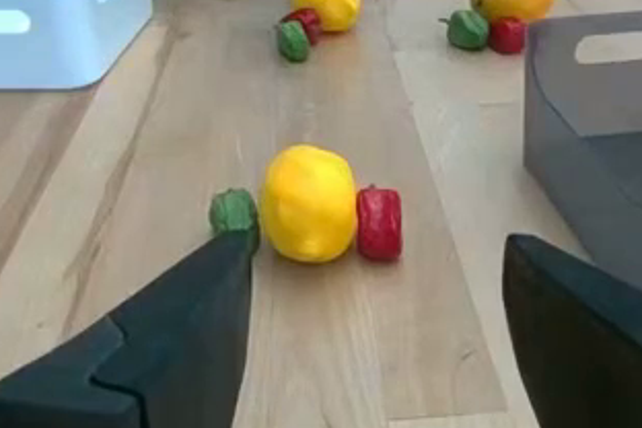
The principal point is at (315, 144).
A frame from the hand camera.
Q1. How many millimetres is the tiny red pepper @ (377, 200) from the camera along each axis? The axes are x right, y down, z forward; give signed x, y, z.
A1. (30, 27, 338)

